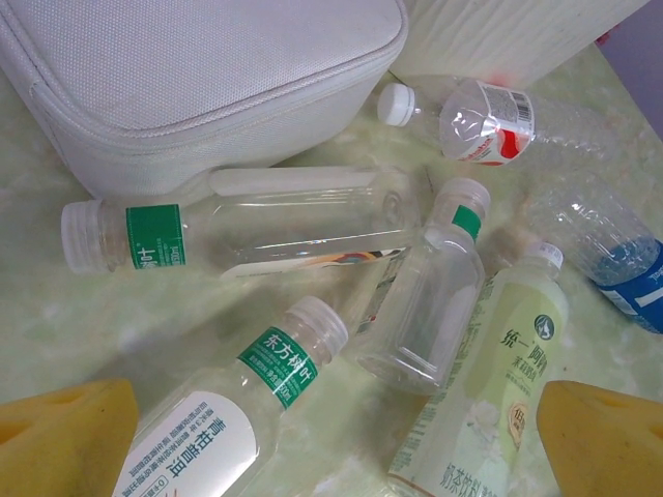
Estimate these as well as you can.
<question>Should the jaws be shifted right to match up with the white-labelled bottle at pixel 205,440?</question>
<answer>nope</answer>
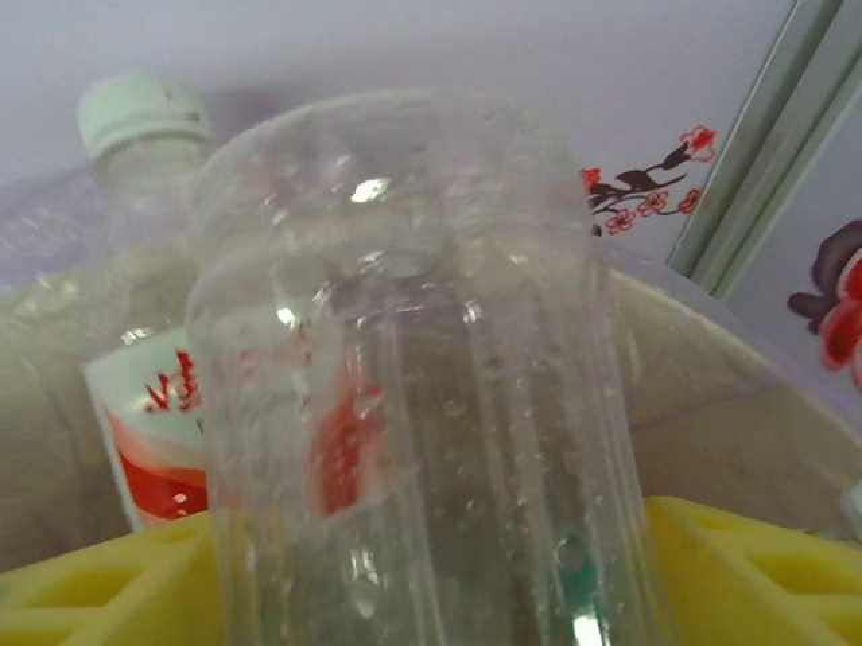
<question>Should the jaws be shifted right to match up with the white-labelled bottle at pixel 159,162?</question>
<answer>nope</answer>
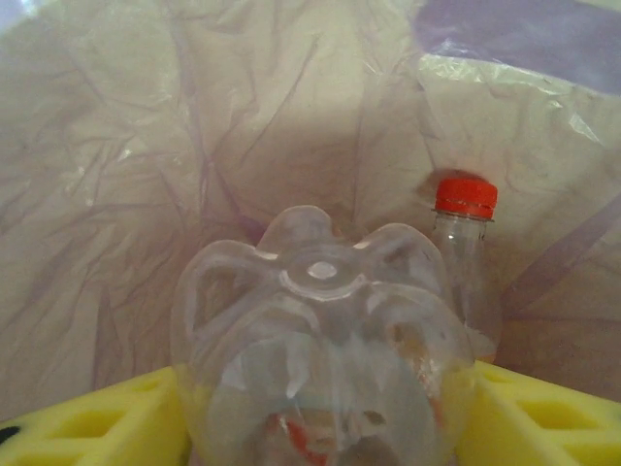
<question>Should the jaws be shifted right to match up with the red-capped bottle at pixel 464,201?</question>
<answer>yep</answer>
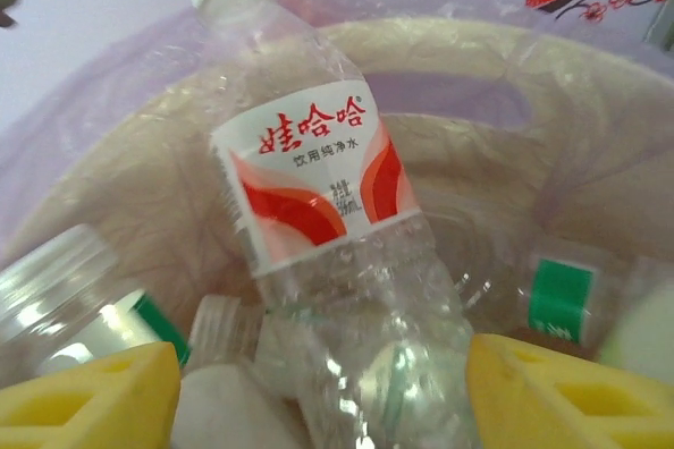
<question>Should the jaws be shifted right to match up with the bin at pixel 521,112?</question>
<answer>yep</answer>
